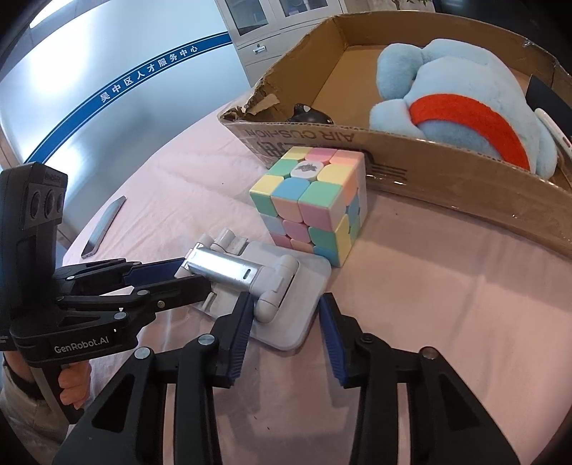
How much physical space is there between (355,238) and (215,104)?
153.9cm

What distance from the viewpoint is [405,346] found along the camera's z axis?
9.6 cm

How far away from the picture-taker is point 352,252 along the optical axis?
14.7 cm

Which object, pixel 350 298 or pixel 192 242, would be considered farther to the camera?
pixel 192 242

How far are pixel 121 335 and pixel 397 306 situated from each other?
5.85 inches

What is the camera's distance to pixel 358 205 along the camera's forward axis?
13.6cm

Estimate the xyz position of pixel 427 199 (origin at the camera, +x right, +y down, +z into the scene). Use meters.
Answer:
(0.107, -0.028, 0.138)

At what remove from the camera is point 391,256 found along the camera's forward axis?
0.443ft

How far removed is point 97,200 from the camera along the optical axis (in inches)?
41.13

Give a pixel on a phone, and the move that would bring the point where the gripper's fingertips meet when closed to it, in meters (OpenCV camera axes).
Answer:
(104, 225), offset (-0.350, -0.056, 0.187)

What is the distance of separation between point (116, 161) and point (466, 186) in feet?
5.14

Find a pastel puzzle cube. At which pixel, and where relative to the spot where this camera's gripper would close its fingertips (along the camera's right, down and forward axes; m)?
(311, 204), offset (0.012, -0.052, -0.020)

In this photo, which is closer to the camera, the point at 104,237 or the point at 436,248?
the point at 436,248

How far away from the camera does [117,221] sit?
1.040 ft

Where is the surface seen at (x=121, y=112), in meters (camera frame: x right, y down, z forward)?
(-0.964, -0.731, 0.866)

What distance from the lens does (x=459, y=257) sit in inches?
4.52

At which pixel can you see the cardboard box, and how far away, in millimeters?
(465, 200), 111 millimeters

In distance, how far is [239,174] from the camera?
0.26m

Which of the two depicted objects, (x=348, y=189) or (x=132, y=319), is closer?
(x=132, y=319)

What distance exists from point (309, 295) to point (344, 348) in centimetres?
4.9

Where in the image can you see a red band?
(461,111)
